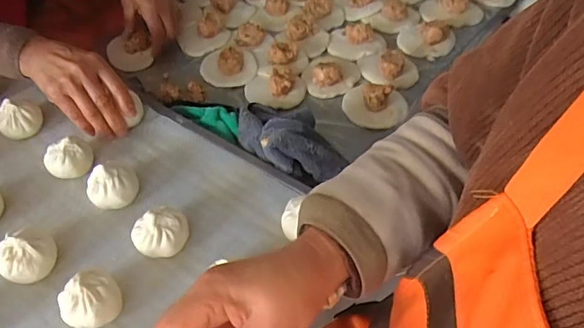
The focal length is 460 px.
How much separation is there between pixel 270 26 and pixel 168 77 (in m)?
0.212

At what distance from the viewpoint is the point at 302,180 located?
1.797ft

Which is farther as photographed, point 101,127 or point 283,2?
point 283,2

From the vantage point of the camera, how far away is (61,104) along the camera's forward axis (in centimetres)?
53.5

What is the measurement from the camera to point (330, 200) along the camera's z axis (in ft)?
1.015

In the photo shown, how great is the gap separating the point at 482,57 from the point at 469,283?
166mm

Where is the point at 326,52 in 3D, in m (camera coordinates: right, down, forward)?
(0.054, -0.183, 0.786)

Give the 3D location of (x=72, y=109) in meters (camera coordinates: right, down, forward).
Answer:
(-0.264, -0.065, 0.539)

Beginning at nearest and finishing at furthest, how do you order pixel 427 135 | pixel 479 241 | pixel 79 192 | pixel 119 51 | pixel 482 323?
1. pixel 482 323
2. pixel 479 241
3. pixel 427 135
4. pixel 79 192
5. pixel 119 51

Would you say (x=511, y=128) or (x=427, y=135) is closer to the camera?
(x=511, y=128)

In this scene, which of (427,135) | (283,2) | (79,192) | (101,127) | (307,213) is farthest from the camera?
(283,2)

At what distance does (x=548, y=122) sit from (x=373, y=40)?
1.898ft

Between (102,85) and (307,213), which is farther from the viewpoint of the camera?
(102,85)

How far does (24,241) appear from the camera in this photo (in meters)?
0.421

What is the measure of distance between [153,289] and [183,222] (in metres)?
0.073

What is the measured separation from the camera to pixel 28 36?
1.759ft

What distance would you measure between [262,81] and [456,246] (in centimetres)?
51.3

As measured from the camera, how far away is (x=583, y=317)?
0.564 ft

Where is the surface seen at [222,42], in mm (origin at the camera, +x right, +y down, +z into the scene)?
(-117, -199, 770)

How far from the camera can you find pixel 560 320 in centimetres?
17.6

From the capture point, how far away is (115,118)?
1.848 ft

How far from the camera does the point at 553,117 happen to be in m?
0.219

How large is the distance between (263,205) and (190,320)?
263 mm
